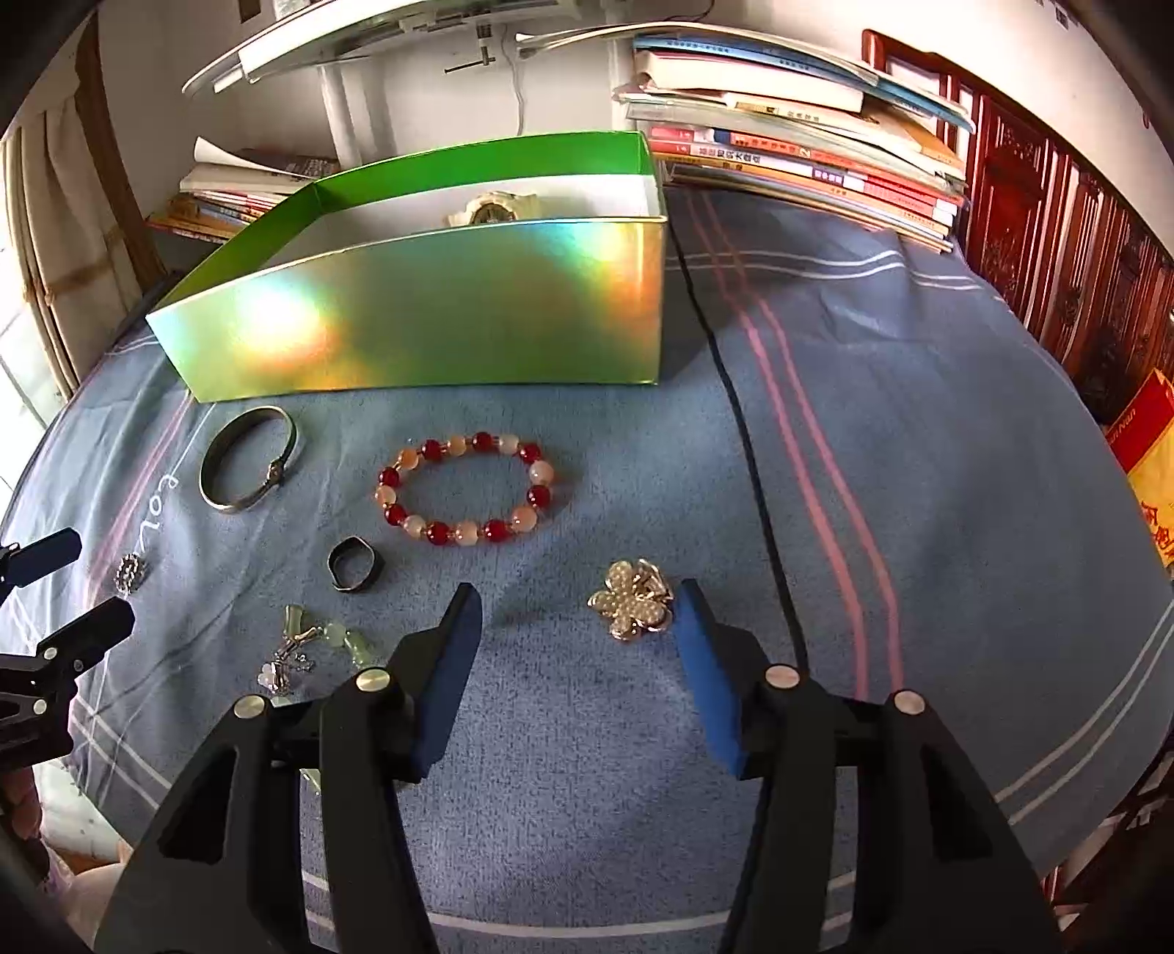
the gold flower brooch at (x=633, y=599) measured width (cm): 2.1
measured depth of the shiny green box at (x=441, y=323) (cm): 16.4
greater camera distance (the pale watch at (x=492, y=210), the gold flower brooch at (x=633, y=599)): pale watch
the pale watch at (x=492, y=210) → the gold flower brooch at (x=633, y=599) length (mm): 254
